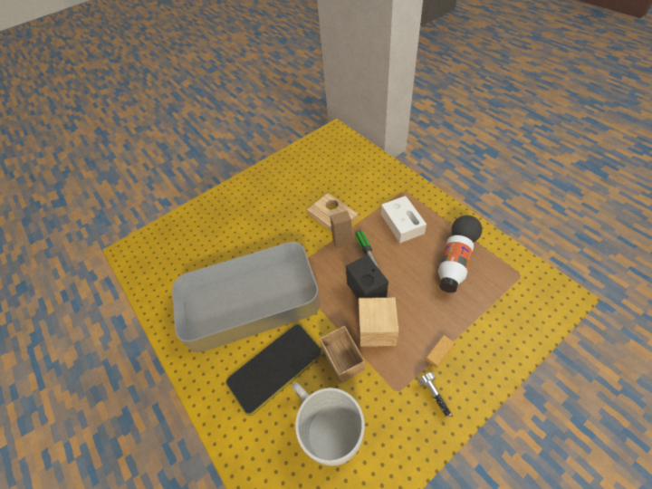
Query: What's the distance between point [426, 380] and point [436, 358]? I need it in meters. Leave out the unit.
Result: 0.05
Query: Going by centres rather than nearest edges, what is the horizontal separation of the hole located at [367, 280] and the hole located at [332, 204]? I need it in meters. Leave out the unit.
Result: 0.23
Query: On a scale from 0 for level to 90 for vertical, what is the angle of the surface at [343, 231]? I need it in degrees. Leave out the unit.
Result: 90
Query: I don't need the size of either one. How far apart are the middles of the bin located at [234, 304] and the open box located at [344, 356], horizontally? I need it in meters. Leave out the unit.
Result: 0.21
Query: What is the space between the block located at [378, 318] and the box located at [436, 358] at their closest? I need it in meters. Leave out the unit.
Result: 0.05
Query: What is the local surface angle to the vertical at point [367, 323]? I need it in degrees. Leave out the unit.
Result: 90
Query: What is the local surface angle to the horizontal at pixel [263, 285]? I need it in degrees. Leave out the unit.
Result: 0
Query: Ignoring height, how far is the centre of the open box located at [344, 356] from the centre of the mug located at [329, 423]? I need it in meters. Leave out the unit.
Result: 0.11
